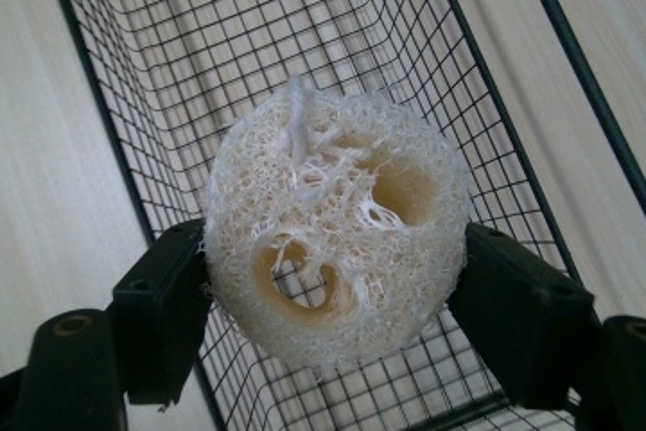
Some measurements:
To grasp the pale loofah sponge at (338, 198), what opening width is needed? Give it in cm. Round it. 5 cm wide.
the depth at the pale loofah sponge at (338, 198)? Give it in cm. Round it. It's roughly 7 cm from the lens.
